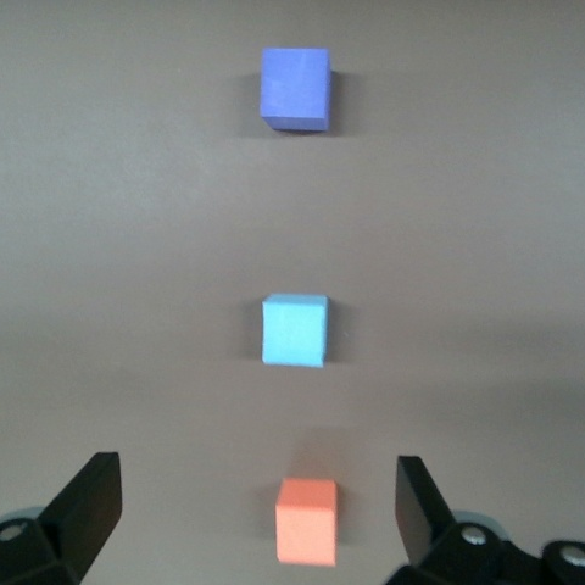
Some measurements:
Q: Would a move to the left bring the gripper in line with the orange block @ 306,506? Reply YES or NO.
A: NO
Q: Left or right of the claw is the blue block @ 295,73?
A: right
Q: Next target the sky-blue block @ 295,317: what gripper-frame move gets the fingertips there (inches)?
A: 0.6 inches to the right, 0.2 inches up and 11.5 inches forward
Q: How much more must the gripper move forward for its fingers to be level with the blue block @ 295,73 (inches)?
A: 11.2 inches
Q: How deep is the orange block @ 306,506 relative to the fingertips, in the gripper's pointing direction (inches)?
A: 12.4 inches
Q: In the wrist camera, up or down from the end effector centerline, how far is the blue block @ 295,73 (inches)?
A: 8.9 inches up
